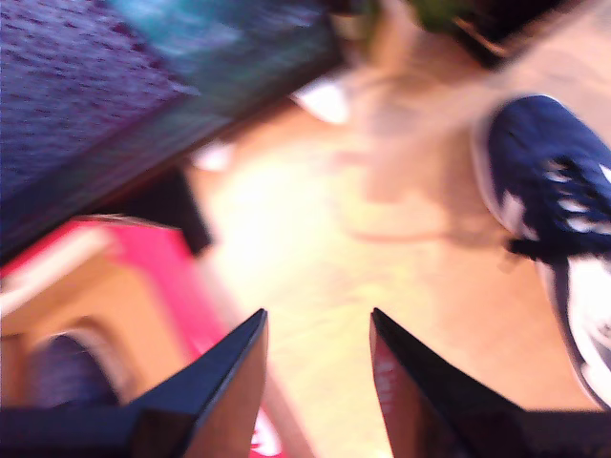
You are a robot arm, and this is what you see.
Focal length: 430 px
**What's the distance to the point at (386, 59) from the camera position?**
The camera is 0.422 metres from the point at (386, 59).

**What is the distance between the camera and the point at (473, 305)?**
0.364 metres or so.

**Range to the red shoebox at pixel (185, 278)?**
Its depth is about 0.411 metres.

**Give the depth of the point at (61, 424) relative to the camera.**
Looks like 0.055 metres.

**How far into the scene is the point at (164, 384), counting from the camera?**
0.087 metres, roughly.

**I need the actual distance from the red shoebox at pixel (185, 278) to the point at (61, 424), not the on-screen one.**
0.367 metres or so.

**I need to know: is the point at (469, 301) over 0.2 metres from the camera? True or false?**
True.

